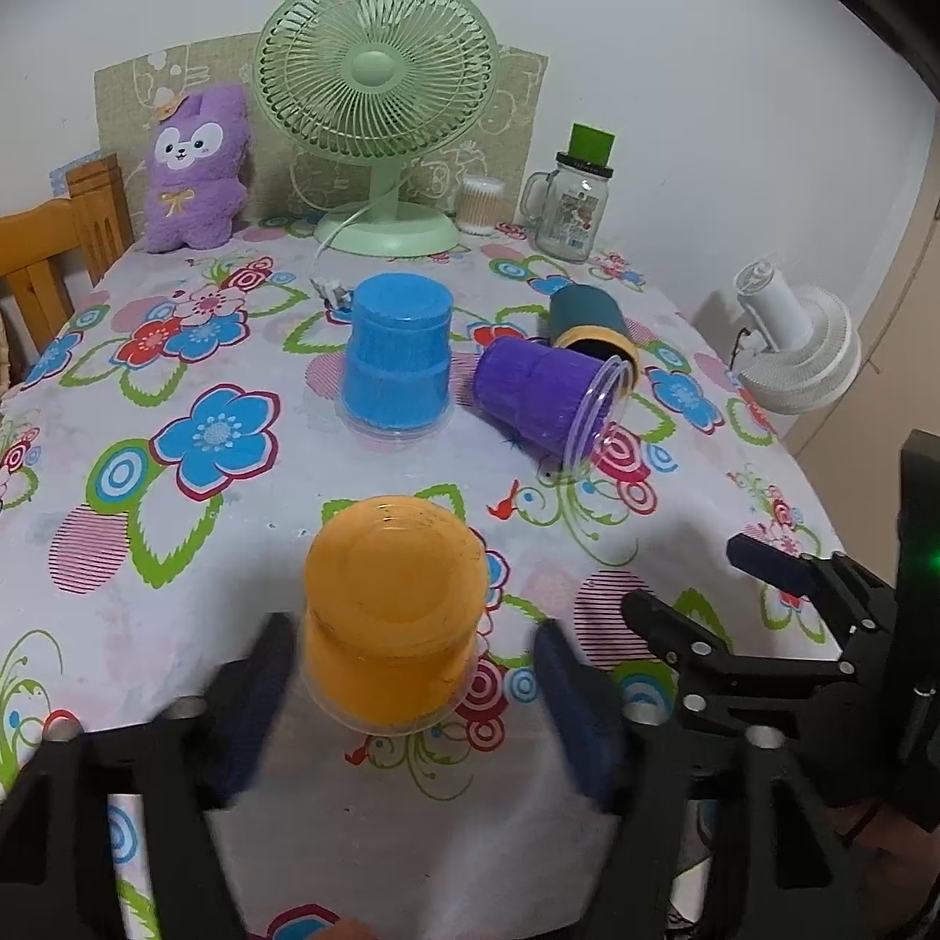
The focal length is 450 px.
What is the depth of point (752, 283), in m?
0.510
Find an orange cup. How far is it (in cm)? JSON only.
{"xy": [394, 573], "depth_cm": 12.1}
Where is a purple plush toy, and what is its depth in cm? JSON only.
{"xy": [197, 194], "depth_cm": 37.6}
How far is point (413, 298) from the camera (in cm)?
21.8
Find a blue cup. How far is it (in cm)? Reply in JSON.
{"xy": [398, 357], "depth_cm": 22.4}
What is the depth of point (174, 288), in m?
0.370
